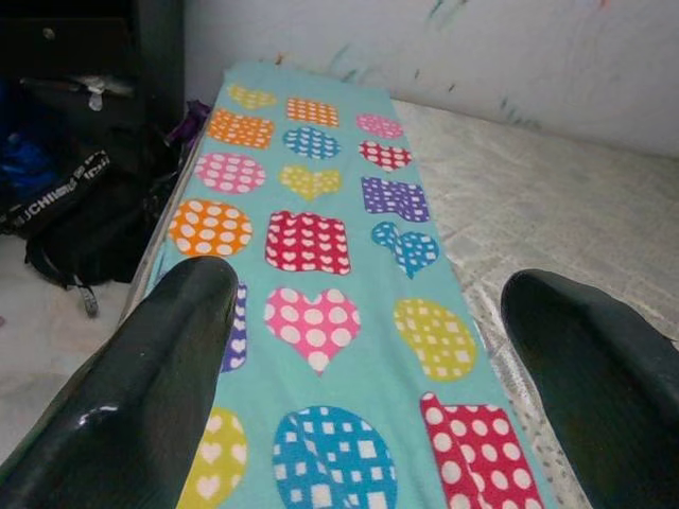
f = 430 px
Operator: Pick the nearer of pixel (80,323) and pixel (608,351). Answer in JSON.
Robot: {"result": "pixel (608,351)"}
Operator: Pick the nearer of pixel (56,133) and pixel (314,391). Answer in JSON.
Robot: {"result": "pixel (314,391)"}
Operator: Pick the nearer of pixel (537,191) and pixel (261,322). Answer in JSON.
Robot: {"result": "pixel (261,322)"}
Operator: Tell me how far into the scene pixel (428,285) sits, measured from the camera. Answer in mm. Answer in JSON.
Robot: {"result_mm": 681}
